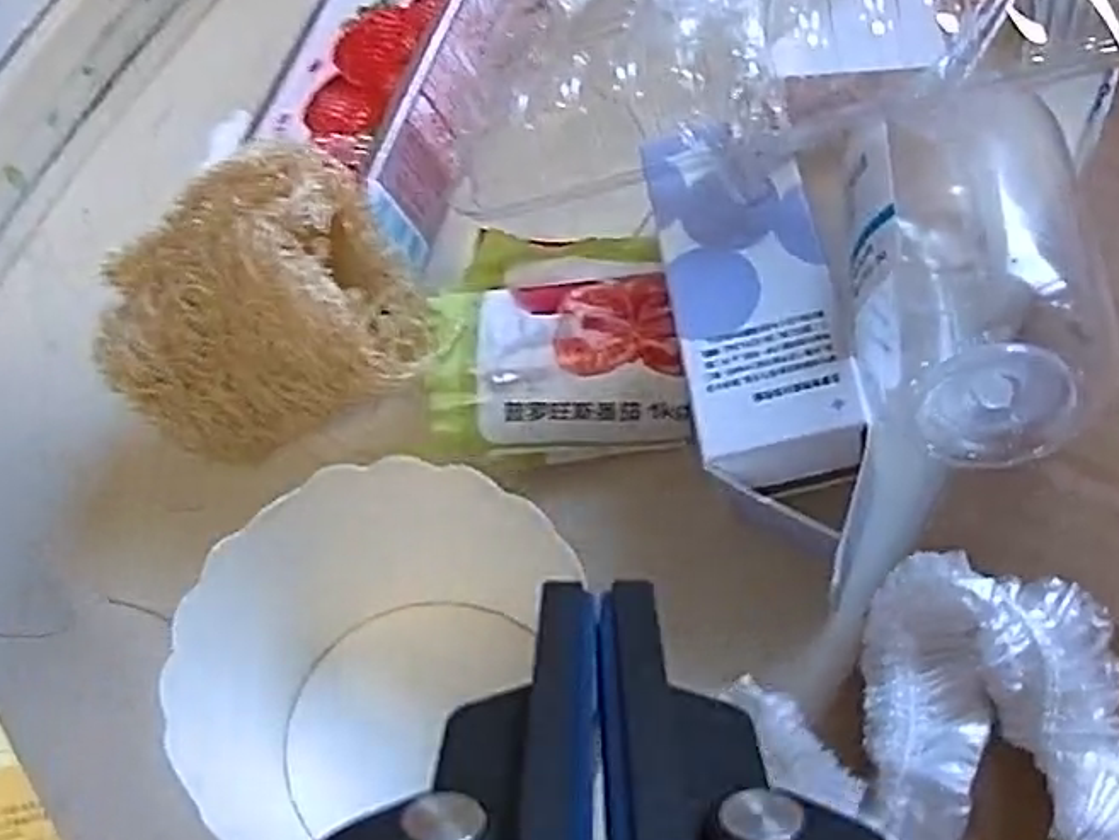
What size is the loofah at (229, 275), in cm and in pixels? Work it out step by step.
Physical size: about 6.8 cm
Edges: (182, 191), (316, 432)
Size in the image = sqrt((316 - 182)^2 + (432 - 191)^2) = 276 px
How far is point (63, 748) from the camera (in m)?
0.256
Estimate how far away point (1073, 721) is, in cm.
17.3
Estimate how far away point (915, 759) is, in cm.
18.1
